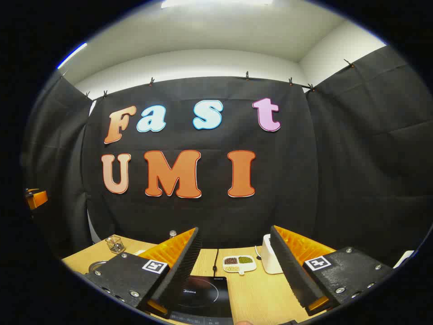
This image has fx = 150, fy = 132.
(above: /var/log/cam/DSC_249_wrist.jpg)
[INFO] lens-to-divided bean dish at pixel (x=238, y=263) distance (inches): 21
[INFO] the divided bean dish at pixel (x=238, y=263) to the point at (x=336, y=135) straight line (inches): 40
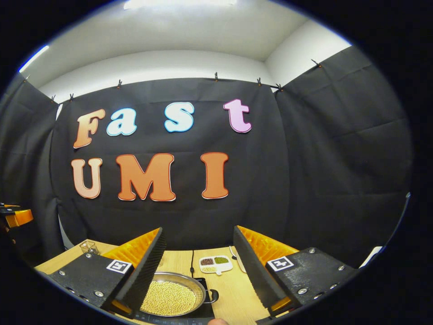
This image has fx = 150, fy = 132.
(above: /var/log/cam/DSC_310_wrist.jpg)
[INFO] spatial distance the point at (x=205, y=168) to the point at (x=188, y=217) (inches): 13
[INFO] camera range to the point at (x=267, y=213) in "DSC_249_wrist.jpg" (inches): 31
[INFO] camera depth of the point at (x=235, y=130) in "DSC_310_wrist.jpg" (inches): 35
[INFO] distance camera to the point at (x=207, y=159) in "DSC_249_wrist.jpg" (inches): 33
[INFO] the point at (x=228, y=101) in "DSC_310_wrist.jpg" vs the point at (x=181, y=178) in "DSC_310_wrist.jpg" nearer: point at (x=181, y=178) in "DSC_310_wrist.jpg"
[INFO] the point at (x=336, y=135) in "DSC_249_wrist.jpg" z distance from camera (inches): 26
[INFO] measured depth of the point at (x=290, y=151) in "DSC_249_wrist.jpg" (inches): 33
